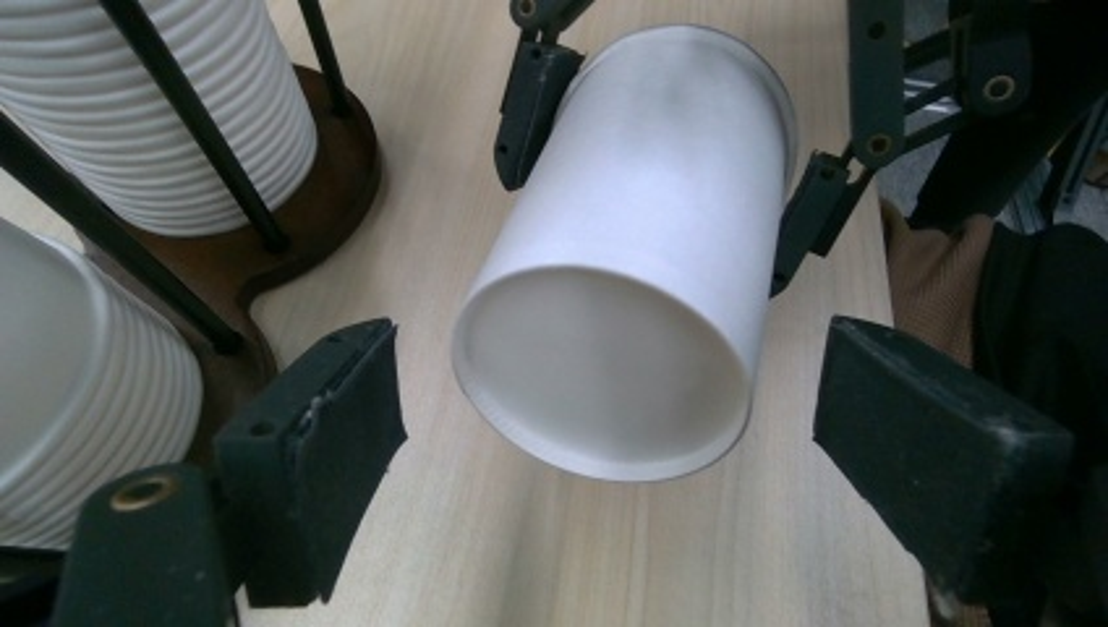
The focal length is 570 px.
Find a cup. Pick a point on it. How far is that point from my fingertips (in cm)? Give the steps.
Where the fingertips would meet: at (603, 351), depth ≈ 11.4 cm
Cup: at (604, 348), depth ≈ 9.8 cm
Ahead = object depth − fingertip depth = 9.8 − 11.4 = -1.6 cm
Right of the fingertips ≈ -0.1 cm
Down from the fingertips ≈ -0.1 cm
Distance = √(ahead² + right² + down²) = √((-1.6)² + (-0.1)² + (-0.1)²) = 1.6 cm
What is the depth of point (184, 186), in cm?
17.0
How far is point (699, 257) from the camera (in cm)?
9.2
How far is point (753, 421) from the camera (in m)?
0.19
